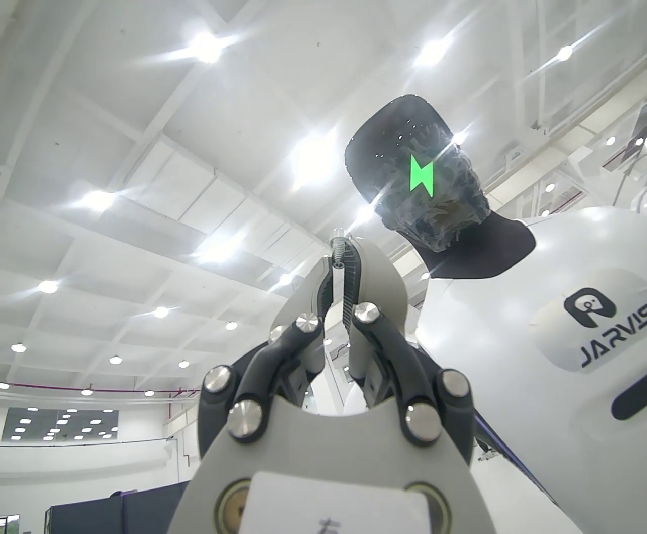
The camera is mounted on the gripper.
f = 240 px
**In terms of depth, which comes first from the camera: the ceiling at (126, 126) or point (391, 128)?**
Point (391, 128)

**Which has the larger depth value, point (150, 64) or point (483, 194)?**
Point (150, 64)

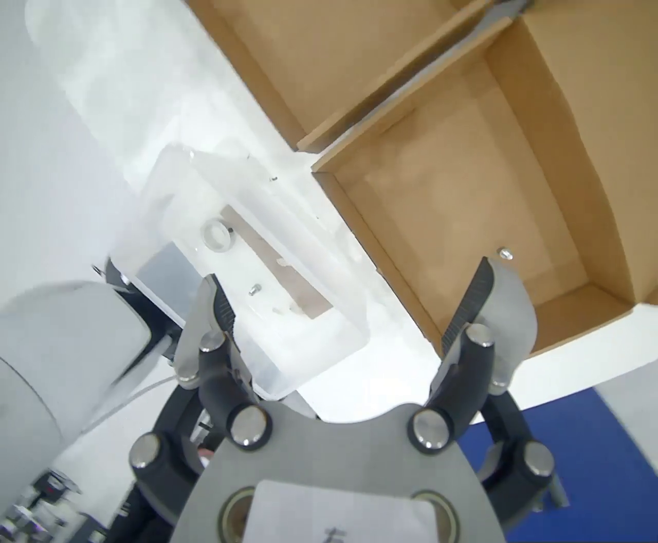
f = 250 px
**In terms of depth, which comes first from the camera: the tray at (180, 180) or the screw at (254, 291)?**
The tray

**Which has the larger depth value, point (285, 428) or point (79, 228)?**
Point (79, 228)

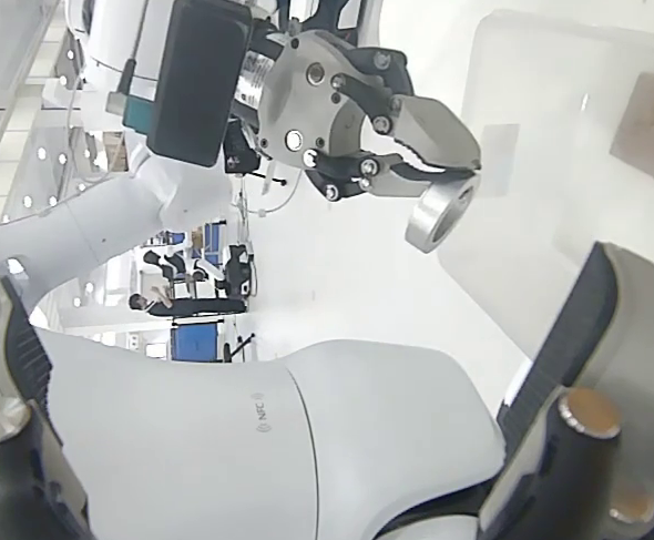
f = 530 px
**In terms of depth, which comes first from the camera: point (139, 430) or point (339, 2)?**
Point (139, 430)

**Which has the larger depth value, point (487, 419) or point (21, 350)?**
Point (487, 419)

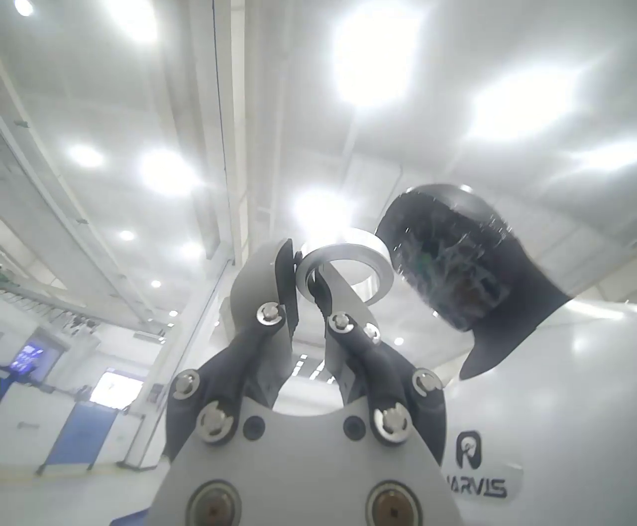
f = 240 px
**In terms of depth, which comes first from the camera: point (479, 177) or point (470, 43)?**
Point (470, 43)

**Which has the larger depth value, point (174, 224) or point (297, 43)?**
Point (174, 224)

